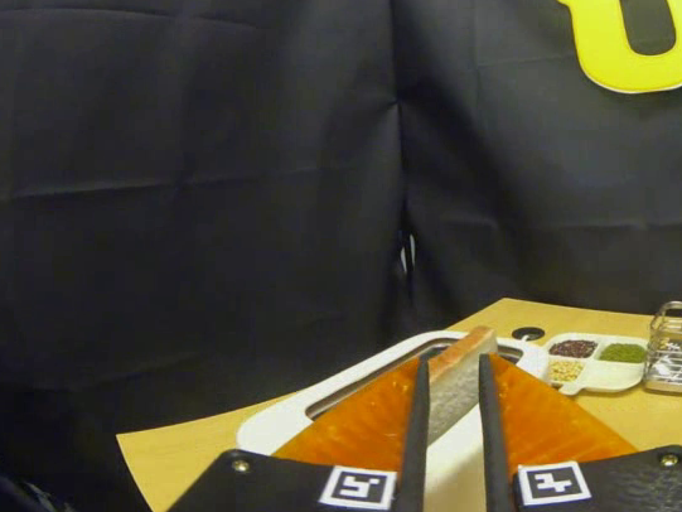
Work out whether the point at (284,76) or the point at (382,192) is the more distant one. point at (382,192)
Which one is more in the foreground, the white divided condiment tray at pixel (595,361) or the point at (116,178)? white divided condiment tray at pixel (595,361)
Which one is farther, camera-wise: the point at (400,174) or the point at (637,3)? point at (400,174)
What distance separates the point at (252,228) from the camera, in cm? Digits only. 83.2
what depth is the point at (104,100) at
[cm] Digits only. 63.1
